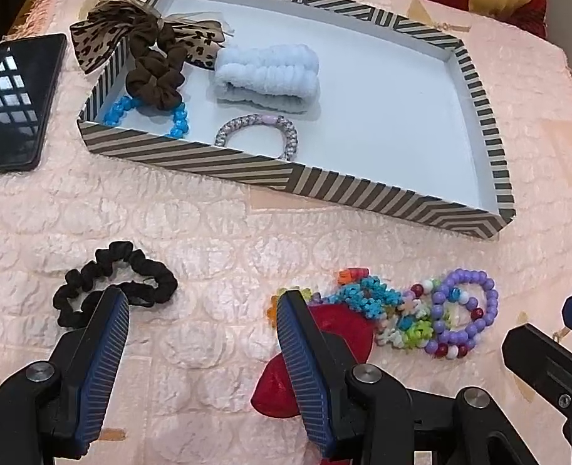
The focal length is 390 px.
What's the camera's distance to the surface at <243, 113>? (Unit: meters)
0.290 meters
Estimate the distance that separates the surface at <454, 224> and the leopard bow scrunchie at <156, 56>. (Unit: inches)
10.1 inches
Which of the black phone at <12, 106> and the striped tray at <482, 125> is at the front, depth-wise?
the black phone
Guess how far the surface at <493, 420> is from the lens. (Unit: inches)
2.7 inches
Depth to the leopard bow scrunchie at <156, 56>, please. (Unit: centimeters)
25.7 centimeters
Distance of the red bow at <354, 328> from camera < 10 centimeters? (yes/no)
no
